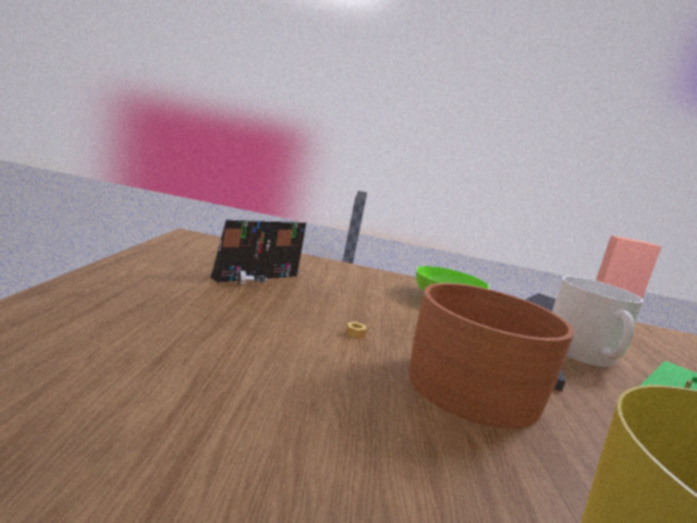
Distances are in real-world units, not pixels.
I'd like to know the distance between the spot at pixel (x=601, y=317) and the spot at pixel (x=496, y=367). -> 25 cm
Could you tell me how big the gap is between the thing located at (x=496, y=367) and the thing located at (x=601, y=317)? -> 13 cm
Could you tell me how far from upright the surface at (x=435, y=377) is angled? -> 4°
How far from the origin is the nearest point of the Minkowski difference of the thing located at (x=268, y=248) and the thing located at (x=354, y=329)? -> 17 cm
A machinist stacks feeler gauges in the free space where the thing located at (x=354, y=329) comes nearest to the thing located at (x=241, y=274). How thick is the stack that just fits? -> 14 cm
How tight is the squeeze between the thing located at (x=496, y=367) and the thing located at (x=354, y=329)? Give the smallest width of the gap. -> 6 cm
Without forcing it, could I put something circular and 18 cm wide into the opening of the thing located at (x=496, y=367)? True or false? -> False
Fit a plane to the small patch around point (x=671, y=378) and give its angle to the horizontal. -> 0°
